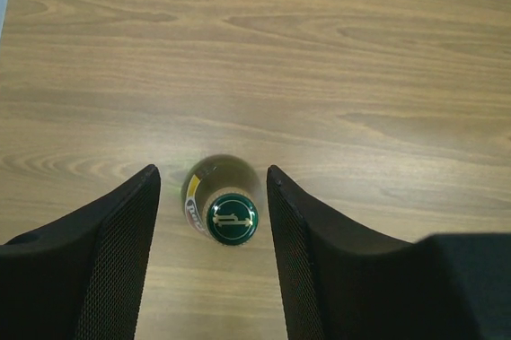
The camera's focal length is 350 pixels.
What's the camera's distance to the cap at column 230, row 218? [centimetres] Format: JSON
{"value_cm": 16.7}
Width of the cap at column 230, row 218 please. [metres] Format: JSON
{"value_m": 0.026}
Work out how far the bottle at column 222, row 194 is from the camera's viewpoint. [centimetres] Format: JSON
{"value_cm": 17.1}
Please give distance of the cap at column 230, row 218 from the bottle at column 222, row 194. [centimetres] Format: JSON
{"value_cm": 1.2}
